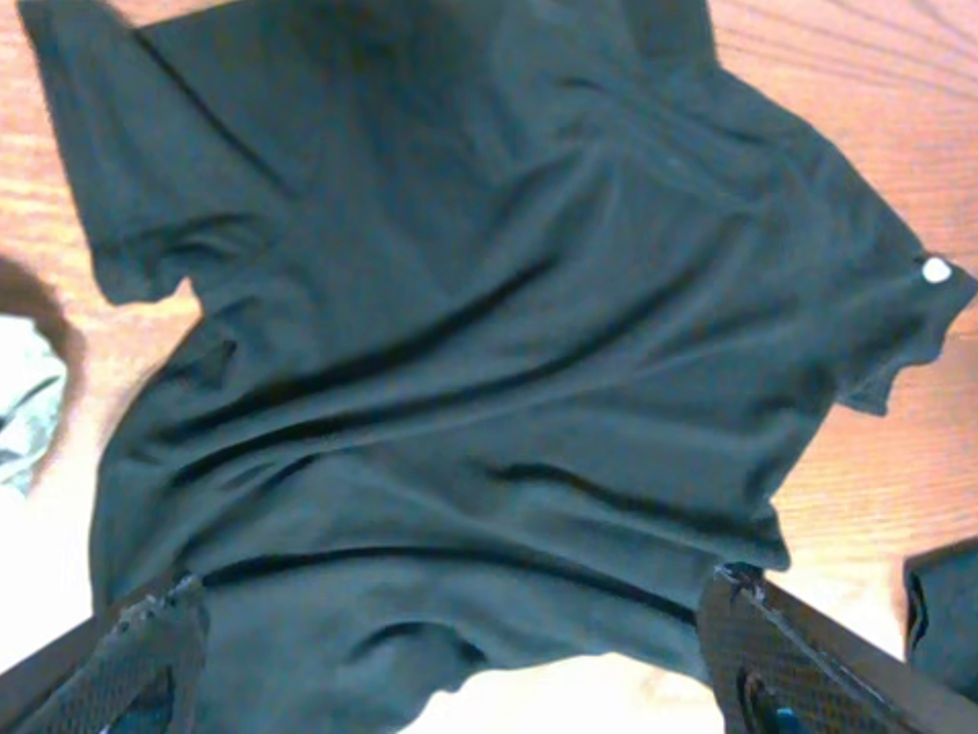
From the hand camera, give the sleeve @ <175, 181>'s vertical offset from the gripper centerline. 0.8 centimeters up.
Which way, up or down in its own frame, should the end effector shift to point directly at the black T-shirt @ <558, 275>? Go down.
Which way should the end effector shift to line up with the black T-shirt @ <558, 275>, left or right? The answer is right.
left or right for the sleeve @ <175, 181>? I'm going with left.
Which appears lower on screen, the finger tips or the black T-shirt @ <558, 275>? In the picture, the finger tips appear lower than the black T-shirt @ <558, 275>.
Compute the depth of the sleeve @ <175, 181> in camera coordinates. The sleeve @ <175, 181> sits about 33.7 centimeters away.
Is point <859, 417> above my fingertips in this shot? Yes.
